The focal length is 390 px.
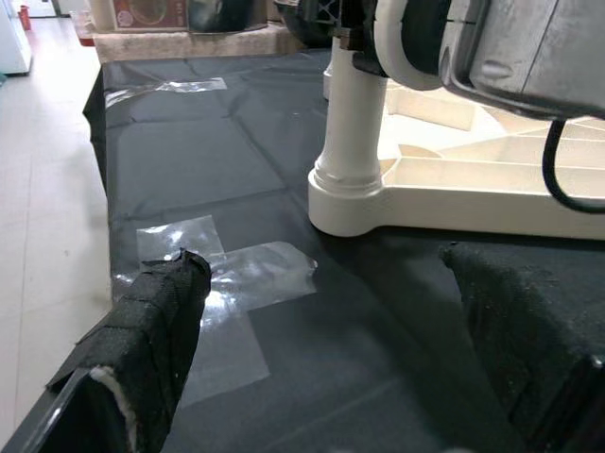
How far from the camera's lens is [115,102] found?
507mm

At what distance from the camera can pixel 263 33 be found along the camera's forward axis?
2.880 feet

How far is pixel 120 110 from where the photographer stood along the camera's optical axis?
0.482m

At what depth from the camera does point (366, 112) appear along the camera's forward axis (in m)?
0.258

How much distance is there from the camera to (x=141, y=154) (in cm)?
38.5

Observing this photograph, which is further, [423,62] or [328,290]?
[328,290]

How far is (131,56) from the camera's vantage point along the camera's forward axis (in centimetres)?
79.5

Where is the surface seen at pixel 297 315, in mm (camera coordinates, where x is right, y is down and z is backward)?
(-5, 51, -226)

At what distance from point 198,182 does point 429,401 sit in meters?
0.256

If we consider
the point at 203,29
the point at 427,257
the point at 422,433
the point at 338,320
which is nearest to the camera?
the point at 422,433

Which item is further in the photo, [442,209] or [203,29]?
[203,29]

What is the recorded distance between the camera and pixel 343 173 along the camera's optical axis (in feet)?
0.907

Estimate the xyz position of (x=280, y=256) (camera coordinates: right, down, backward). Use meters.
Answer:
(-0.017, 0.019, -0.269)

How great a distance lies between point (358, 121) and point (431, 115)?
253 millimetres

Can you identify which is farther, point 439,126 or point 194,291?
point 439,126

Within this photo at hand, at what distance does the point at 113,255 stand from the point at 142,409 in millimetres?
227

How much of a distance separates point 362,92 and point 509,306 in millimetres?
201

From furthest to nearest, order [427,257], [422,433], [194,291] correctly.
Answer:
[427,257] > [422,433] > [194,291]

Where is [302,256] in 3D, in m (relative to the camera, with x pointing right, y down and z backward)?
(-0.002, 0.020, -0.270)

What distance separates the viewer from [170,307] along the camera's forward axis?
2.95 inches

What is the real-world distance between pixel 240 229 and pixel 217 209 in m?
0.035

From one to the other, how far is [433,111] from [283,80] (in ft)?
0.869

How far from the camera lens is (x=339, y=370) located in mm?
196
